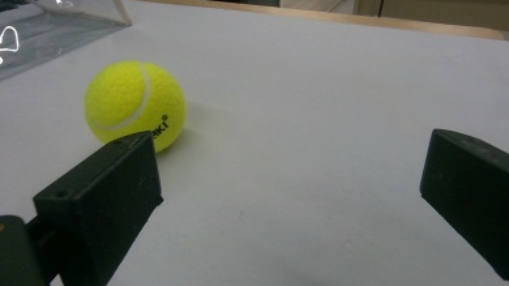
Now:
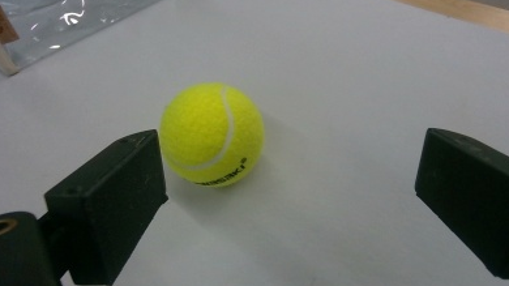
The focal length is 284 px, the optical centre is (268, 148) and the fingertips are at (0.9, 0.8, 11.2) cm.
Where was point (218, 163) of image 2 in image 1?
[139, 119]
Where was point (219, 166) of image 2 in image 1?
[141, 121]
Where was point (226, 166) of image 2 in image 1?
[147, 122]
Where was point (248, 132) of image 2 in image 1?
[166, 92]
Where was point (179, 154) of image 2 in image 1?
[101, 115]
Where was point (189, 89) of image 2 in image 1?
[111, 66]
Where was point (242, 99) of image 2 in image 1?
[159, 69]
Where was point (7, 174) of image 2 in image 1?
out of view
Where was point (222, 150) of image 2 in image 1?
[141, 105]
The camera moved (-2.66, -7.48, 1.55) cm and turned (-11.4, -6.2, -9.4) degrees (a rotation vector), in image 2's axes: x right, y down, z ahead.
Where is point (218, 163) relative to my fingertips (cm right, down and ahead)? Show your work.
In image 1: (139, 119)
Lens distortion: small
Corrected for the turn = (139, 119) rotated by (11.4, 6.2, 9.4) degrees = (180, 44)
Parallax in y = 44 - 163 = -119 px
Pixels from centre = 44 - 148 = -104 px
Depth = (focal length · move down - pixels from centre · move ahead) / parallax = (284 · (-7.48) - (-104) · 1.55) / (-119) = (-2124.32 - (-161.2)) / (-119) = -1963.12 / (-119) = 16.5 cm
Right of the camera = (x - centre x) · depth / focal length = (218 - 268) · 16.5 / 284 = -2.9 cm
Down from the camera = (y - centre y) · depth / focal length = (163 - 148) · 16.5 / 284 = 0.9 cm
Offset = (right, down, depth) - fingertips = (-2.9, 0.9, 16.5) - (0.9, 0.8, 11.2) = (-3.8, 0.1, 5.3) cm
If I closed now, would that point be between the fingertips? no
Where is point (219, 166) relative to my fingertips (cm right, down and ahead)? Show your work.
In image 1: (141, 121)
Lens distortion: small
Corrected for the turn = (141, 121) rotated by (11.4, 6.2, 9.4) degrees = (182, 46)
Parallax in y = 46 - 166 = -120 px
Pixels from centre = 46 - 148 = -102 px
Depth = (focal length · move down - pixels from centre · move ahead) / parallax = (284 · (-7.48) - (-102) · 1.55) / (-120) = (-2124.32 - (-158.1)) / (-120) = -1966.22 / (-120) = 16.4 cm
Right of the camera = (x - centre x) · depth / focal length = (219 - 268) · 16.4 / 284 = -2.8 cm
Down from the camera = (y - centre y) · depth / focal length = (166 - 148) · 16.4 / 284 = 1.0 cm
Offset = (right, down, depth) - fingertips = (-2.8, 1.0, 16.4) - (0.9, 0.8, 11.2) = (-3.7, 0.2, 5.2) cm
If I closed now, would that point be between the fingertips? no
